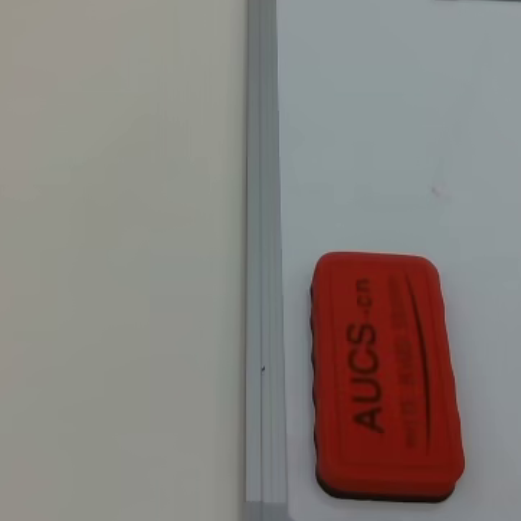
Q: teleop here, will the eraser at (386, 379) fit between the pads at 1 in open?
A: no
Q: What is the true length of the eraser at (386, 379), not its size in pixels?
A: 4.4 in.
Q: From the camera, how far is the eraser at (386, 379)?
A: Estimated at 14.6 in.
